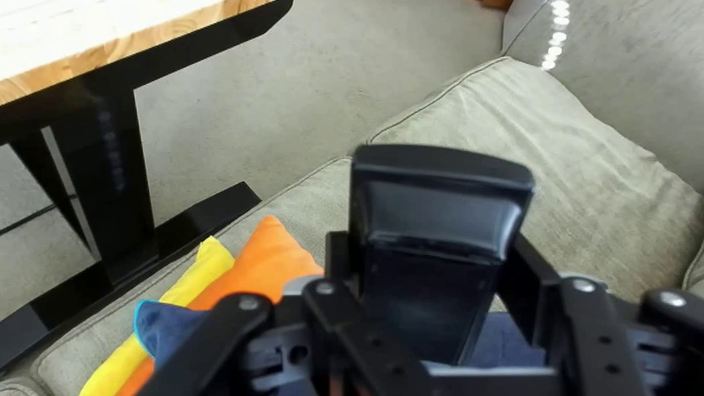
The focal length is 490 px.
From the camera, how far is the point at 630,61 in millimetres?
1096

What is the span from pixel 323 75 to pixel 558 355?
1.518m

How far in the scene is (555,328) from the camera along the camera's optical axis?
4.91 inches

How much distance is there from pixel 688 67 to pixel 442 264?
45.20 inches

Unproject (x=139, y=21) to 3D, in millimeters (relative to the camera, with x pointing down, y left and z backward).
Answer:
(-182, 219, -504)

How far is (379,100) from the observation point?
157.7cm

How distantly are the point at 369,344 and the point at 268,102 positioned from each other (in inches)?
55.23

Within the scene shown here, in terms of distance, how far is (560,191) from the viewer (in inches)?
37.37

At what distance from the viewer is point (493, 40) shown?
1.907 meters

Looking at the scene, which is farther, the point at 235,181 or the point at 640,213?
the point at 235,181

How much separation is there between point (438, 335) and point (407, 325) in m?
0.010

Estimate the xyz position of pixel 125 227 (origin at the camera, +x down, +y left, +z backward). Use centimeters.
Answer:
(4.9, 38.1, -82.0)

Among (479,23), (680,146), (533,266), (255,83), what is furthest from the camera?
(479,23)

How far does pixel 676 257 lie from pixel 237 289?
0.845 metres

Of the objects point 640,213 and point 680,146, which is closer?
point 640,213

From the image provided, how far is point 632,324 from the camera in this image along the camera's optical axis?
116 mm

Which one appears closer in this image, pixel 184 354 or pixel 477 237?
pixel 184 354

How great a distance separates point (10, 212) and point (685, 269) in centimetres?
135.1

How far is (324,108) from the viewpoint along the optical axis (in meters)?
1.493

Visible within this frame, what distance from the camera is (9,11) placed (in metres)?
0.446

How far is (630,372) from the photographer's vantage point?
3.49 inches

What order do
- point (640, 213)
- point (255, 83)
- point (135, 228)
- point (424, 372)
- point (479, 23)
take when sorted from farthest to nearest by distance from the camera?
point (479, 23) > point (255, 83) > point (640, 213) > point (135, 228) > point (424, 372)

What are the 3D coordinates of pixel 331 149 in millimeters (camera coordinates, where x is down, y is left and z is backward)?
(-139, 60, -1416)
